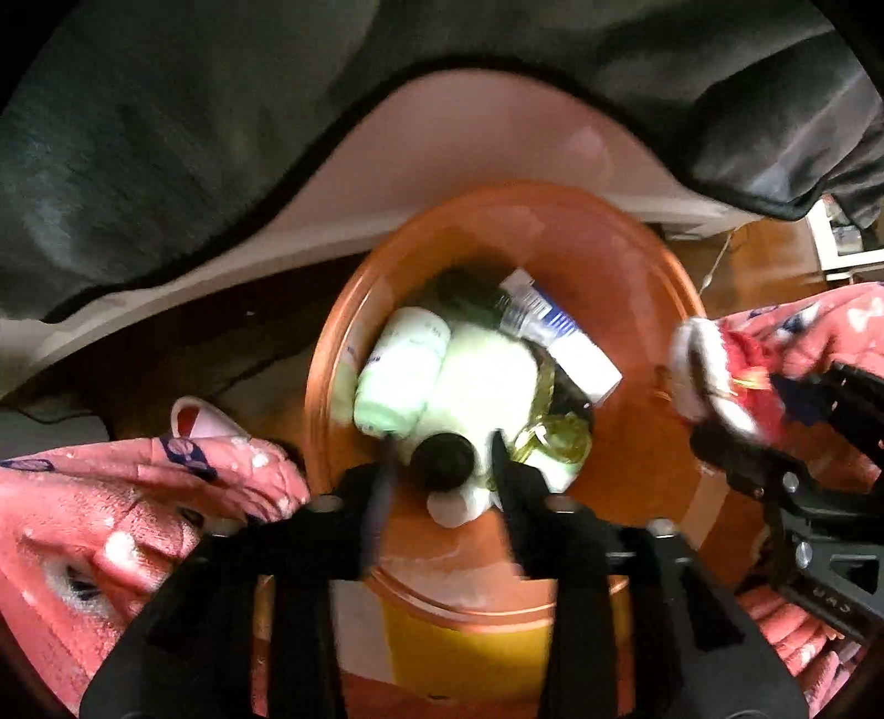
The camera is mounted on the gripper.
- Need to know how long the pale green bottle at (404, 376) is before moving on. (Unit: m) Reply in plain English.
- It's 0.086 meters long.
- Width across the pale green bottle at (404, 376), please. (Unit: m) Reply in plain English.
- 0.044 meters
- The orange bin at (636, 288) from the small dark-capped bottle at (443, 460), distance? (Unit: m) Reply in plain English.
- About 0.166 meters.
